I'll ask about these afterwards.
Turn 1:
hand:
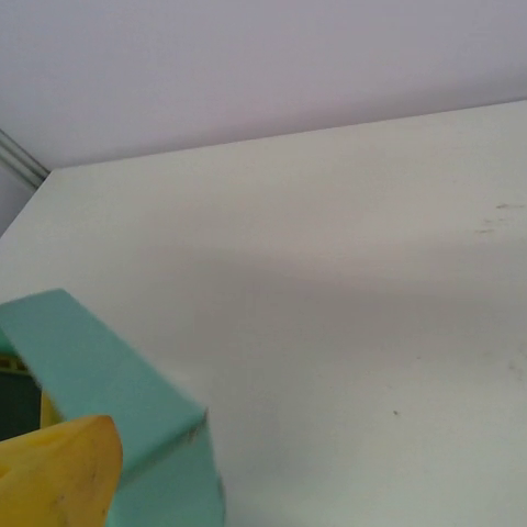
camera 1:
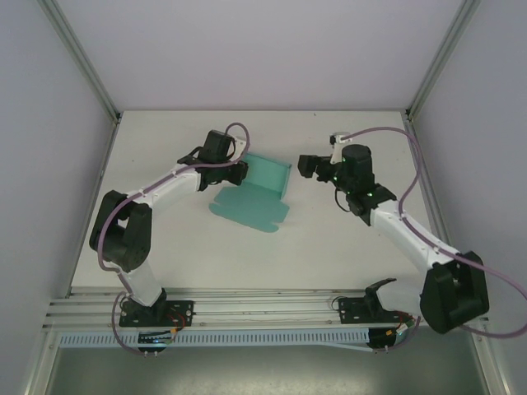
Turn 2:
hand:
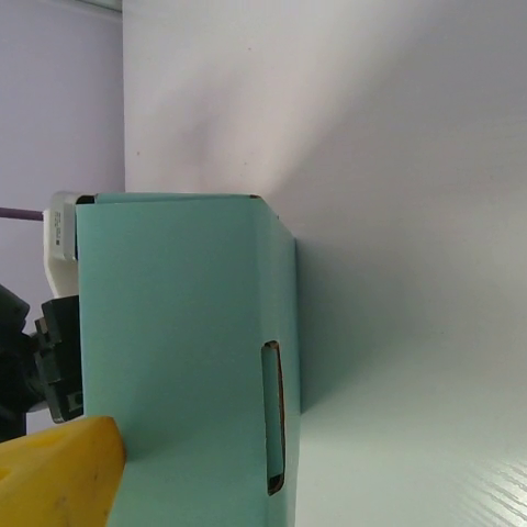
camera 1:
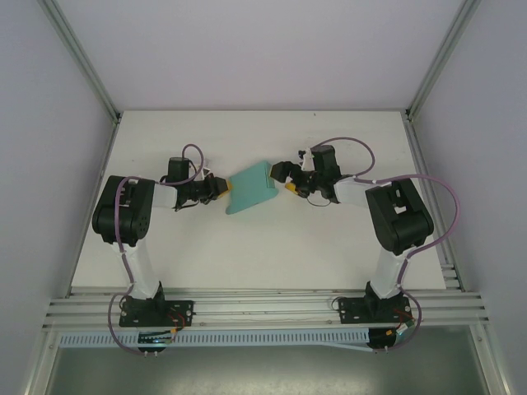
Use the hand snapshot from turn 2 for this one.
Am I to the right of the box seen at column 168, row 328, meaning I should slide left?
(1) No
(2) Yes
(2) Yes
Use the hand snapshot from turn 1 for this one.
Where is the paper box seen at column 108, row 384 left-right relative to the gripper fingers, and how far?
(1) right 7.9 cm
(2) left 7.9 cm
(2) left 7.9 cm
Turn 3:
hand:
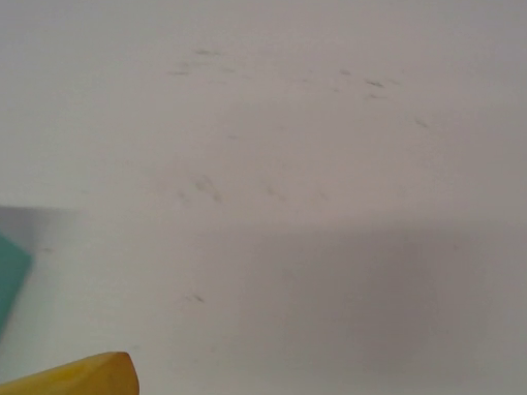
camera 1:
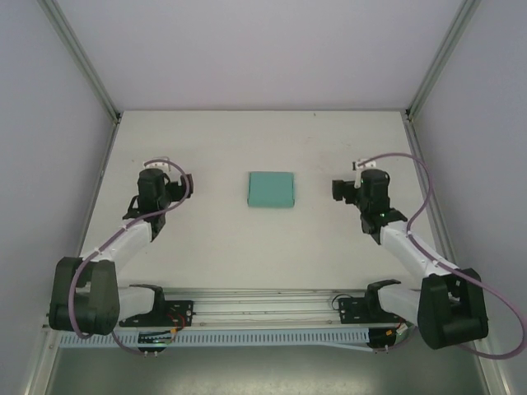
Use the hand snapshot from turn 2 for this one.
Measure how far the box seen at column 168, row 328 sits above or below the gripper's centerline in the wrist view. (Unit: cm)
Up 1.7 cm.
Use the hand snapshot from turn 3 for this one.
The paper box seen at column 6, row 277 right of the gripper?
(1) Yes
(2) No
(2) No
